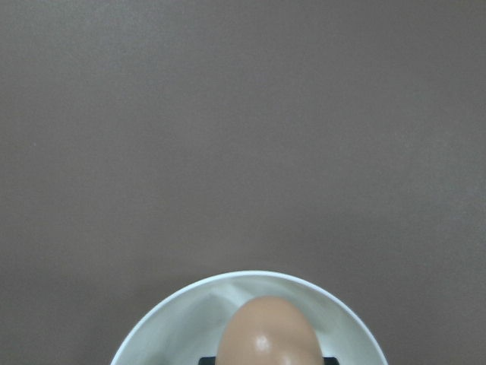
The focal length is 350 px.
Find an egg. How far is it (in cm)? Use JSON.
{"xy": [265, 334], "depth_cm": 12.9}
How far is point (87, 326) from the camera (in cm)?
18.0
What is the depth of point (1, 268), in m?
0.18
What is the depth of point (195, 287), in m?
0.15
